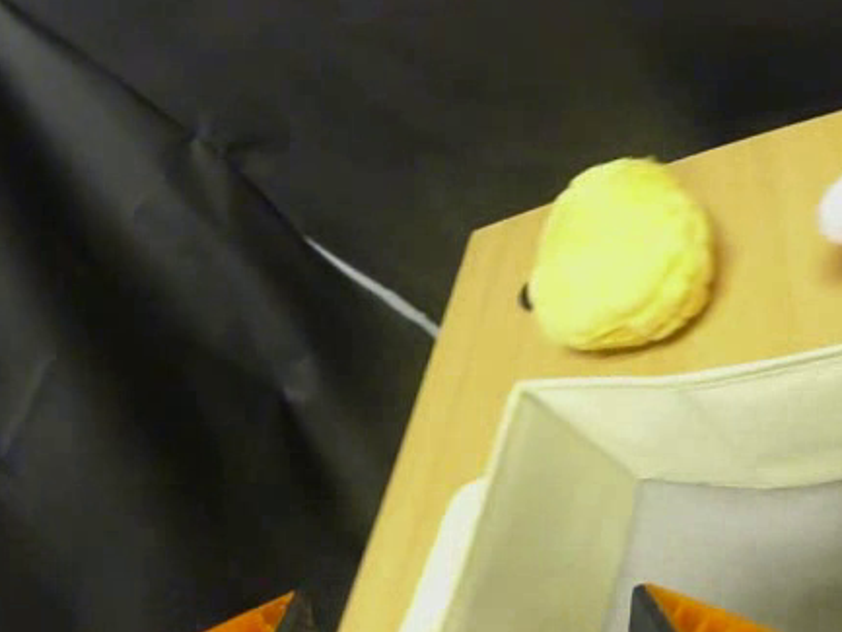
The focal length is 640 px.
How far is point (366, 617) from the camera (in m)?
0.57
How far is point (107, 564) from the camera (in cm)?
70.2
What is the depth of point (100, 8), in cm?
70.6
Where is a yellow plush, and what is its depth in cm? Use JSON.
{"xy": [623, 271], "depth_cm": 44.9}
